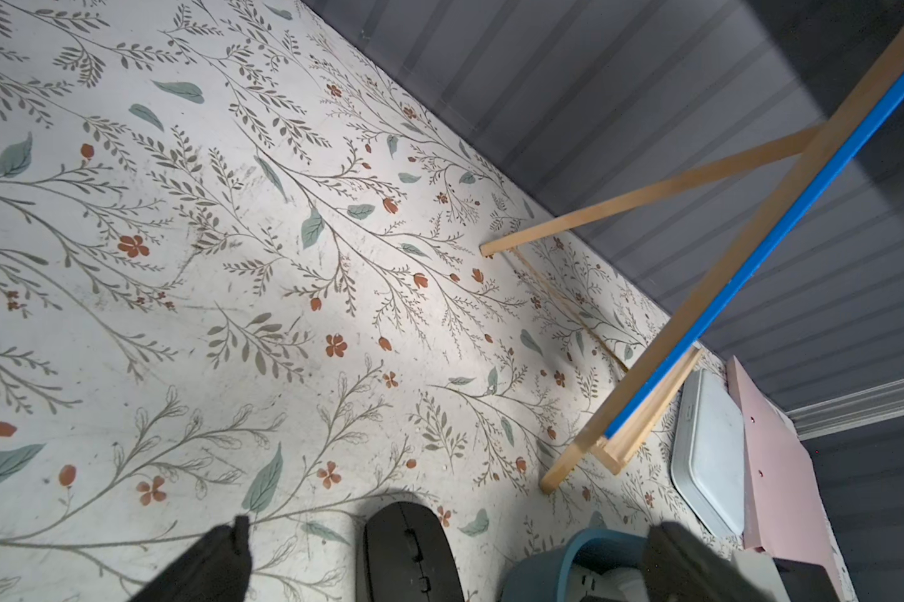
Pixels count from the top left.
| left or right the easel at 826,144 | right |
